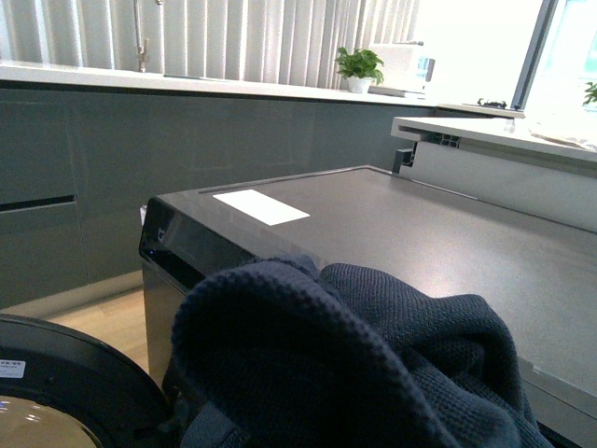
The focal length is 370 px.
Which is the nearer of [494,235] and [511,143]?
[494,235]

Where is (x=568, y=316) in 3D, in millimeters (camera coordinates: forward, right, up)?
(356, 261, -85)

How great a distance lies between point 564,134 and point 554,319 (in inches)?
18.96

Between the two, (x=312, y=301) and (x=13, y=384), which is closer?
(x=312, y=301)

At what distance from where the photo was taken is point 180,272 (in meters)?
0.466

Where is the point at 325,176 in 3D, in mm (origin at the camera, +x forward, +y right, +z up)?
(743, 52, 103)

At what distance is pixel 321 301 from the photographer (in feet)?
0.214

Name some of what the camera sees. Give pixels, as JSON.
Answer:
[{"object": "clothes", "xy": [354, 365]}, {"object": "plant", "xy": [359, 68]}]

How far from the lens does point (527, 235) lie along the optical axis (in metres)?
0.571

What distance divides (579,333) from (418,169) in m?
0.545

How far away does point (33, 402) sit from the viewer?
18.64 inches

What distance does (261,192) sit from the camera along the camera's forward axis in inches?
23.07

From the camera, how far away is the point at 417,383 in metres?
0.069

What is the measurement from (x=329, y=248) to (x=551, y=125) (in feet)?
1.906

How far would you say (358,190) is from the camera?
0.687 metres

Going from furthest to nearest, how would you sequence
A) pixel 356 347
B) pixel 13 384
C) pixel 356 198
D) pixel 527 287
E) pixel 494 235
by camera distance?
pixel 356 198, pixel 494 235, pixel 13 384, pixel 527 287, pixel 356 347

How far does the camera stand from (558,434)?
0.263 m
